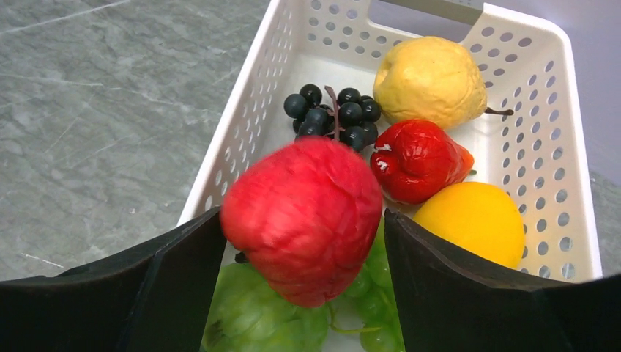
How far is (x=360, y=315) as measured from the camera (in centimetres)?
18.7

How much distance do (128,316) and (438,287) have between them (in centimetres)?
7.6

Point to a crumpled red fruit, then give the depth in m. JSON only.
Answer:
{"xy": [421, 161], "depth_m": 0.205}

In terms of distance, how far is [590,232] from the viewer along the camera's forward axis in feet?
0.55

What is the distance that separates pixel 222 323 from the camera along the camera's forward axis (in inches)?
5.49

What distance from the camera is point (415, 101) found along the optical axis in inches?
8.83

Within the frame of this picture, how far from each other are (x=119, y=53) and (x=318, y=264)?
0.27 metres

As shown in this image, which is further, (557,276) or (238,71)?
(238,71)

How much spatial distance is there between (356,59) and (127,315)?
267mm

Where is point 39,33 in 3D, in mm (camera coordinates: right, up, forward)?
(-240, 122, 273)

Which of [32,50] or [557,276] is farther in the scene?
[32,50]

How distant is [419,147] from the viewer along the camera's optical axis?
0.20 m

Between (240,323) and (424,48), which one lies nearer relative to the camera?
(240,323)

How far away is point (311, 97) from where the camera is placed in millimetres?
243

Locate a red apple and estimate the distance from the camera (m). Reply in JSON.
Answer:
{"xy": [304, 213], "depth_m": 0.116}

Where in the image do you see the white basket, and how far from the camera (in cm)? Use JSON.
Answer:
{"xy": [242, 125], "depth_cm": 18.8}

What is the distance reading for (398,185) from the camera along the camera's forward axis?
21.8cm

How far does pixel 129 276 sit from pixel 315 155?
8.0cm

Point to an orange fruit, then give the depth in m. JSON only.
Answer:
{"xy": [476, 220], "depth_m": 0.191}

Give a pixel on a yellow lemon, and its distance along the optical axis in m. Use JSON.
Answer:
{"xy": [428, 77], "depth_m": 0.220}

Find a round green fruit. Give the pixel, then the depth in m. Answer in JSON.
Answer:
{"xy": [249, 315], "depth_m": 0.140}

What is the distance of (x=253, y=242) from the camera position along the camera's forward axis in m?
0.12

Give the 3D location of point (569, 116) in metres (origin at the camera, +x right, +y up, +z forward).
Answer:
(0.161, 0.037, 0.200)
